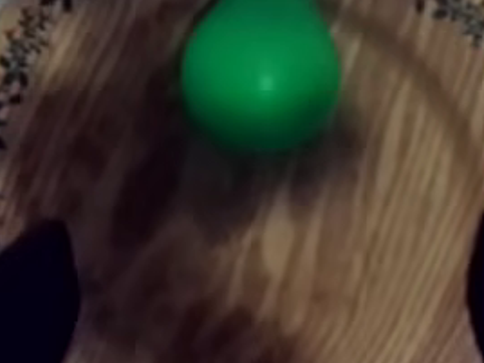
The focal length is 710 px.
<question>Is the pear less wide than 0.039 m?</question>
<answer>No.</answer>
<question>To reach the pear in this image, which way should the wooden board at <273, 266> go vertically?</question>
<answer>Up.</answer>
